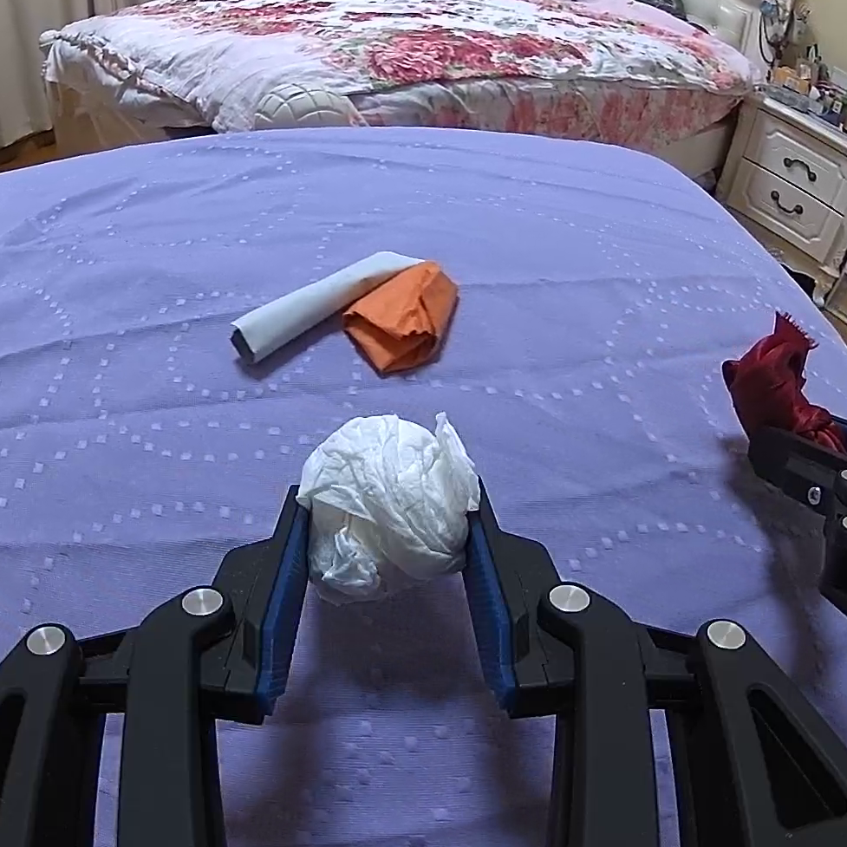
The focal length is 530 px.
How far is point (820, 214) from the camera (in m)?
1.215
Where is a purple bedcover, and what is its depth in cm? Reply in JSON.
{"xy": [30, 323], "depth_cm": 20.5}
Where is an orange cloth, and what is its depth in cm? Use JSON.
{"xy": [407, 319], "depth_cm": 19.3}
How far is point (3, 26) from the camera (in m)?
1.583
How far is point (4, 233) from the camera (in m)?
0.267
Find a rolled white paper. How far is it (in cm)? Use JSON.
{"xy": [321, 304], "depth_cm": 20.2}
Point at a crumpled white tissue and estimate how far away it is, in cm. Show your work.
Pixel: (390, 506)
Opposite edges: (311, 518), (479, 491)
Size in pixels = √((479 - 311)² + (518 - 491)²) = 170 px
Physical size ≈ 3.5 cm
Depth = focal length · physical size / size in pixels = 530 · 3.5 / 170 = 10.9 cm
